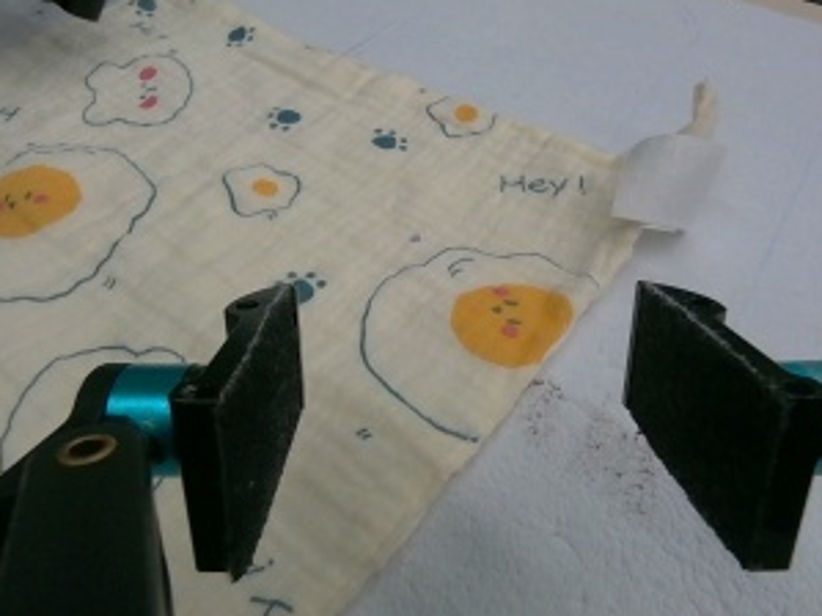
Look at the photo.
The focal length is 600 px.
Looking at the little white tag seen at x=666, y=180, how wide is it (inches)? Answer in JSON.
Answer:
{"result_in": 1.3}
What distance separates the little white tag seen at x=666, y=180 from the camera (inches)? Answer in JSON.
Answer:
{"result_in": 8.4}
